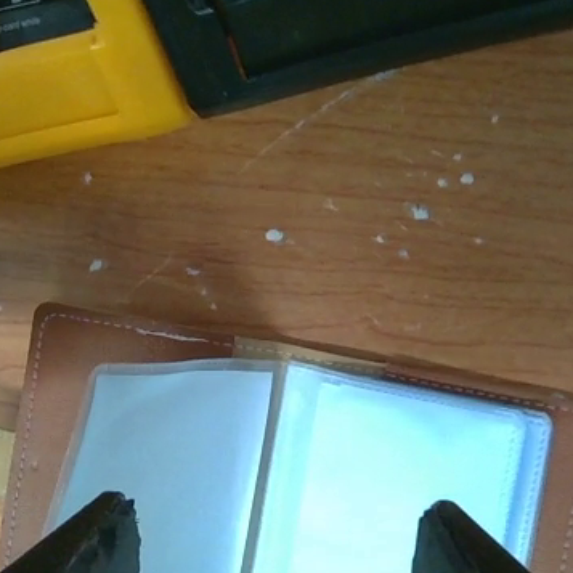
What is the remaining forward travel for the fingers to reach the brown wallet? Answer: 10.1 cm
Tell me which way, left or right, the TCP should go for the brown wallet. Answer: left
